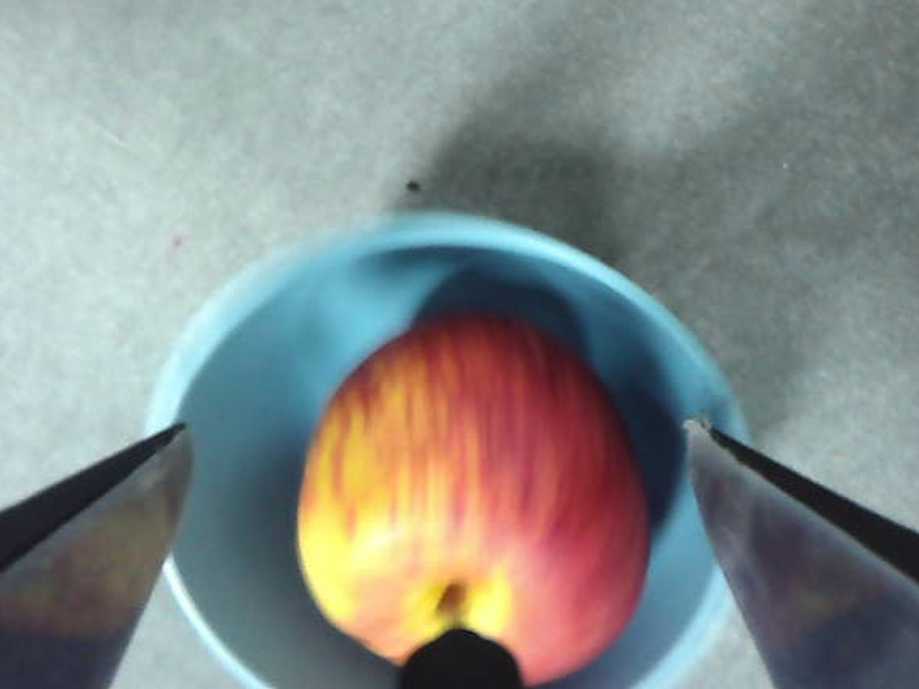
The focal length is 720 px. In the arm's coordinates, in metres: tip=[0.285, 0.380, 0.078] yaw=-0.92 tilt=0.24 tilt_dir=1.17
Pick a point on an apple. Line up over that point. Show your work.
Apple: pixel (472, 496)
Spot straight below the gripper: (450, 442)
Error right in the image ≈ 0.004 m
Error up in the image ≈ -0.009 m
Image right, in the arm's axes = (cos(yaw), sin(yaw)) = (cos(-0.92), sin(-0.92)) = (0.606, -0.796)
Image up, in the arm's axes = (-sin(yaw), cos(yaw)) = (0.796, 0.606)
Move = error right · image right + error up · image up = 0.004 · (0.606, -0.796) + (-0.009) · (0.796, 0.606) = (-0.005, -0.009) m
New position = tip + move = (0.285, 0.380) + (-0.005, -0.009) = (0.280, 0.371) m
Length of the move = √((-0.005)² + (-0.009)²) = 0.010 m
Already lined up (within 0.02 m)? 0.010 < 0.02, so yes
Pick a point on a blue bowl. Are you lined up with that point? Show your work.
Blue bowl: pixel (251, 376)
Spot straight below the gripper: (450, 442)
Error right in the image ≈ -0.050 m
Error up in the image ≈ 0.003 m
Image right, in the arm's axes = (cos(yaw), sin(yaw)) = (cos(-0.92), sin(-0.92)) = (0.606, -0.796)
Image up, in the arm's axes = (-sin(yaw), cos(yaw)) = (0.796, 0.606)
Move = error right · image right + error up · image up = -0.050 · (0.606, -0.796) + 0.003 · (0.796, 0.606) = (-0.028, 0.042) m
New position = tip + move = (0.285, 0.380) + (-0.028, 0.042) = (0.257, 0.422) m
Length of the move = √((-0.028)² + 0.042²) = 0.050 m
Lined up (within 0.02 m)? 0.050 ≥ 0.02, so no
